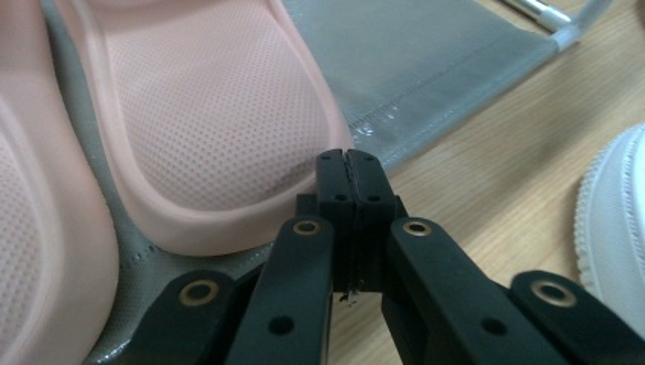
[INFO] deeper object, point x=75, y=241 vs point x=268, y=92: Point x=268, y=92.
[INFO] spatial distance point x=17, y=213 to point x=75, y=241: 1.8 cm.
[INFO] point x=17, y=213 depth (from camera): 9.4 cm.
